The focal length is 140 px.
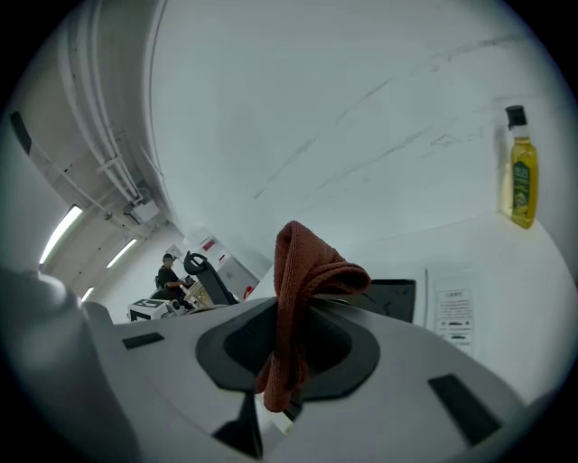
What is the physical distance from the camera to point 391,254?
28.6 centimetres

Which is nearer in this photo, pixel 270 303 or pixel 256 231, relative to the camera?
pixel 270 303

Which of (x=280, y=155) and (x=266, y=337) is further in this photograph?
(x=280, y=155)

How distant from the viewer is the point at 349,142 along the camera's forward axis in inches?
9.47

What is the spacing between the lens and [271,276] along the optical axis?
0.613 m

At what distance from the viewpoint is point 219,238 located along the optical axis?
130.2 cm

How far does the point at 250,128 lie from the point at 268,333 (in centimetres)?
45.6

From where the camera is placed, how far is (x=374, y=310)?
14.6cm

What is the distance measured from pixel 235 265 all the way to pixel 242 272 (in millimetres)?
114

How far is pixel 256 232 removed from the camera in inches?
28.66

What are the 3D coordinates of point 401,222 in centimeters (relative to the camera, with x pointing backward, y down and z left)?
(-27.9, -2.0, -27.2)

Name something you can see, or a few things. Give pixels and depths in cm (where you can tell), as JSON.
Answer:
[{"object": "bottle", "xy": [521, 176]}, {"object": "cloth", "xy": [298, 290], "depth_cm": 9.0}]

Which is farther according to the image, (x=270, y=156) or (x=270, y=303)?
(x=270, y=156)

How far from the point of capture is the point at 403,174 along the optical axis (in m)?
0.217

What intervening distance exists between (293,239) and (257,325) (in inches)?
2.55

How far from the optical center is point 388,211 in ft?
0.928

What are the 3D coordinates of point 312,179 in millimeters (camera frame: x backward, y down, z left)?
(-348, -137, -58)

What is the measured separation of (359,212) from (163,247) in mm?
5326
